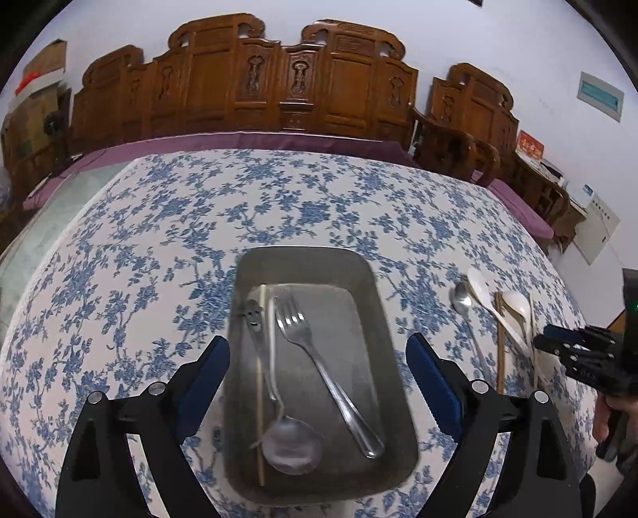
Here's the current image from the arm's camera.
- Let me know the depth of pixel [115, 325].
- 19.2 cm
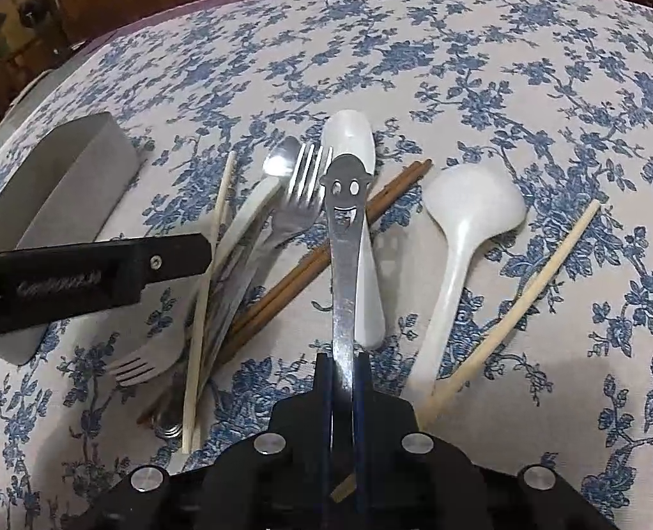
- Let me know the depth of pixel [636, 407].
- 11.9 cm
